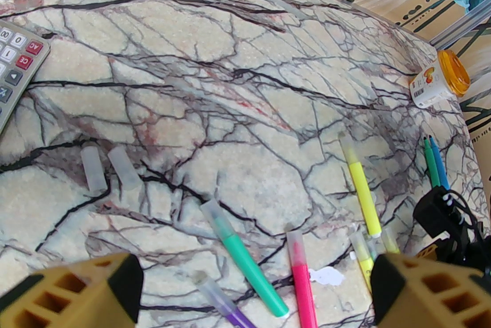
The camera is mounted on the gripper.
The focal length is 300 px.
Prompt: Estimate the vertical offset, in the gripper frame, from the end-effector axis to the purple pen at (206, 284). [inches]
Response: Down by 5.3 inches

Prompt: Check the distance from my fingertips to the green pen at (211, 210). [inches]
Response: 6.4 inches

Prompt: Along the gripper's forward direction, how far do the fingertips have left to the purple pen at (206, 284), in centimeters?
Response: 7.5 centimeters

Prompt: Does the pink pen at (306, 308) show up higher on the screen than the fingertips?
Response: No

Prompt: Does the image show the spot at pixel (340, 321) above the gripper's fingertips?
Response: No

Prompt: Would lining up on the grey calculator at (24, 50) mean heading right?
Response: No

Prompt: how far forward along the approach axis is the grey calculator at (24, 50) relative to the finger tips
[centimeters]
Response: 15.7 centimeters

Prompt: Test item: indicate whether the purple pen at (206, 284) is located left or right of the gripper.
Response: Left

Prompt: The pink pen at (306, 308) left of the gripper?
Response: No

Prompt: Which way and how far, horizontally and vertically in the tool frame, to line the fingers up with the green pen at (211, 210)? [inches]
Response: Left by 1.1 inches; down by 3.7 inches

